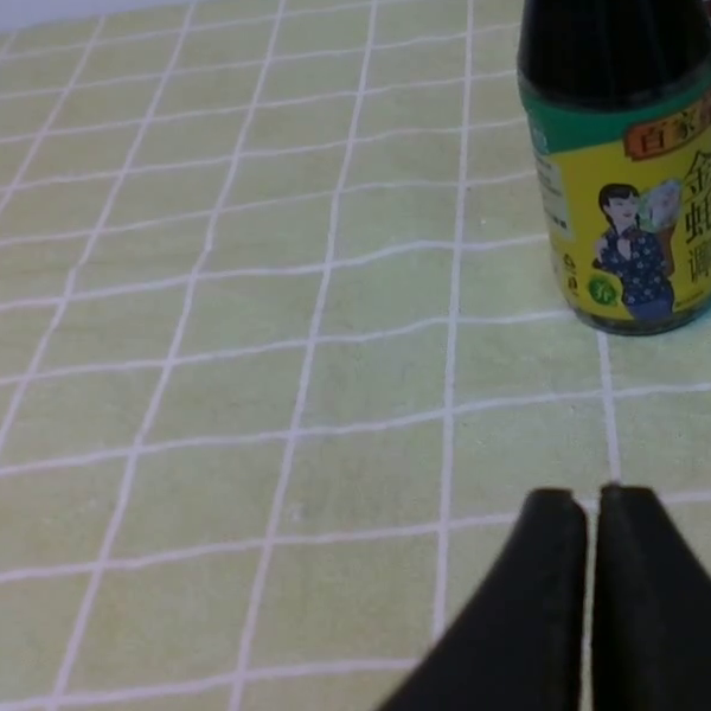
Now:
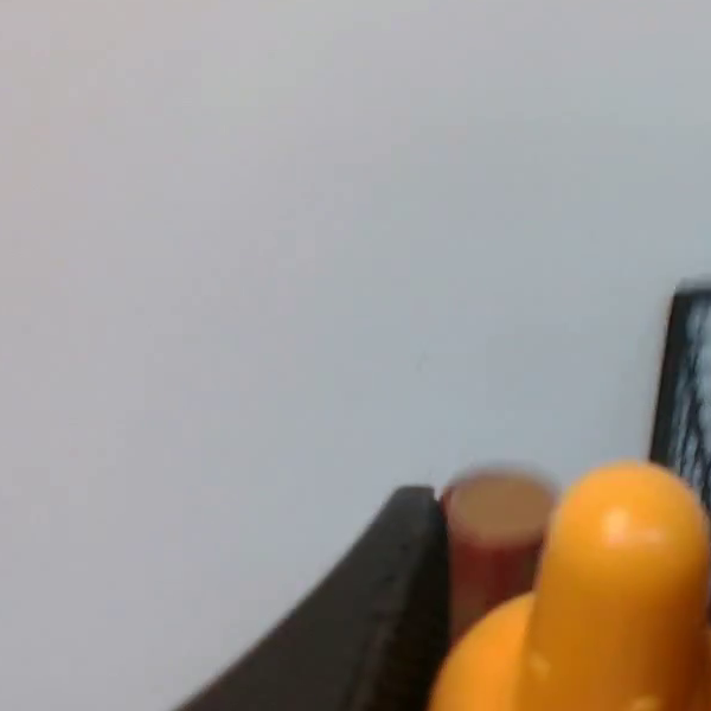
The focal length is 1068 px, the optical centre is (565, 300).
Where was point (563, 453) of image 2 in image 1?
out of view
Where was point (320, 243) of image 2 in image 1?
out of view
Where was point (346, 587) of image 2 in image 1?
on the gripper
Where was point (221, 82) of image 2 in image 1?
out of view
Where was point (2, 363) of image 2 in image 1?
out of view
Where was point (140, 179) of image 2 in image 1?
out of view
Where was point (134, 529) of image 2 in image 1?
out of view
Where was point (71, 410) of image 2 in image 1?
out of view
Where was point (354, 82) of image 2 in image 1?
out of view
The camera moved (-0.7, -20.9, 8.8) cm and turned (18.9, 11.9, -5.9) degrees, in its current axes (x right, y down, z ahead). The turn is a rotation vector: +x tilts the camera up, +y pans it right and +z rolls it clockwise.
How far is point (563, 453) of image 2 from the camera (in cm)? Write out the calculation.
Same point in image 1: out of view, so can't triangulate
Depth ≈ 43.5 cm
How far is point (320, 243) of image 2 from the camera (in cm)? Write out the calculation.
Same point in image 1: out of view, so can't triangulate
Depth ≈ 37.7 cm
